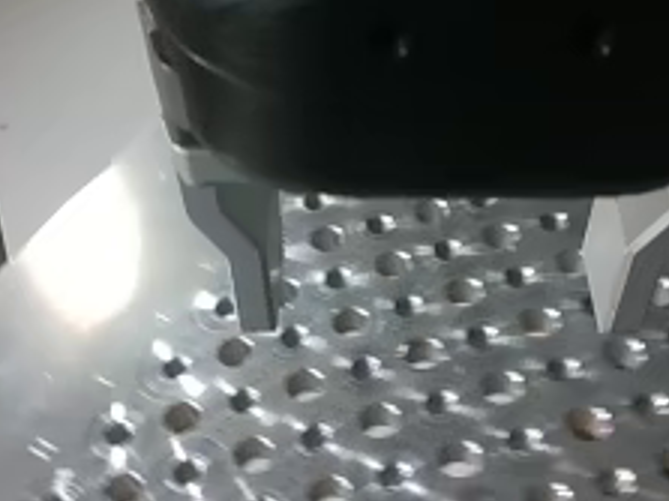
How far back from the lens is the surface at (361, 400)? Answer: Around 206 mm.
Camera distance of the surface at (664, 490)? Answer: Maybe 182 mm.
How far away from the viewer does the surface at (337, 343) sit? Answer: I'd say 216 mm.
